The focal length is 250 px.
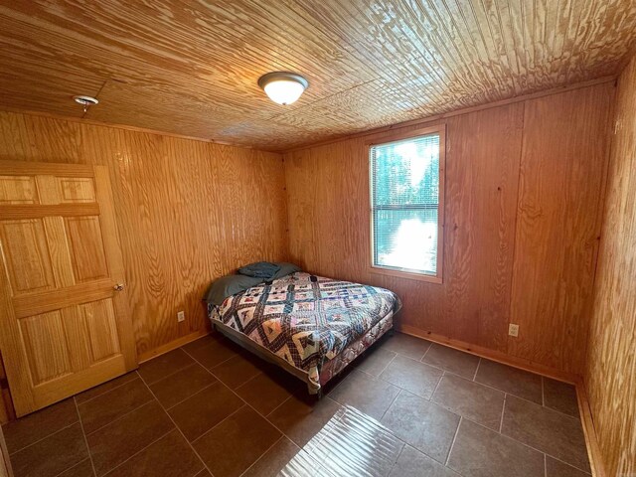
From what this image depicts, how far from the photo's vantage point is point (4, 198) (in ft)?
5.92

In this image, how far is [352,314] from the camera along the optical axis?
2.33 meters

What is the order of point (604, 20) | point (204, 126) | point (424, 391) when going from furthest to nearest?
point (204, 126)
point (424, 391)
point (604, 20)

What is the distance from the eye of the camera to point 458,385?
6.75 feet

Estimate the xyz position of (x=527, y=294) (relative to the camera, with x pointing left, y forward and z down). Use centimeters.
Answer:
(-182, 216, 49)

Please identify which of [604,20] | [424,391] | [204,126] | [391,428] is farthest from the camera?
[204,126]

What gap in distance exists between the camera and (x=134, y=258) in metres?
2.52

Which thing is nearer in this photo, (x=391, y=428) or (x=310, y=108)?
(x=391, y=428)

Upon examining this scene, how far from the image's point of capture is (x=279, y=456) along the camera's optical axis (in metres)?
1.53

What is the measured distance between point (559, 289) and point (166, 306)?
3740mm

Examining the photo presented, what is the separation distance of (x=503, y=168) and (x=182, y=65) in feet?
8.31

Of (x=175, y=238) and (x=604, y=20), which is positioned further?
(x=175, y=238)

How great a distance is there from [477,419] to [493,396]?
0.32 meters

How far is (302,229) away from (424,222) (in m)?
1.81

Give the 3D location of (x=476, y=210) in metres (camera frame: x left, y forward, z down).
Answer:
(-1.49, 2.33, -0.27)

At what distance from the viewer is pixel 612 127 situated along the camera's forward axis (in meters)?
1.73

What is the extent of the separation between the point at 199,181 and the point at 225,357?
2.01 meters

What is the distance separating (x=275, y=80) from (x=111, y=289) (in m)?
2.32

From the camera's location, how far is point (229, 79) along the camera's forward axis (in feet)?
5.26

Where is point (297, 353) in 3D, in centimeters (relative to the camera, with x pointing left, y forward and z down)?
(16, 199, 92)

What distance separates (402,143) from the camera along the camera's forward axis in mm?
2734

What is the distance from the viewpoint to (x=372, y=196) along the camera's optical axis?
3.04 m

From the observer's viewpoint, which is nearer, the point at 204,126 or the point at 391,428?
the point at 391,428
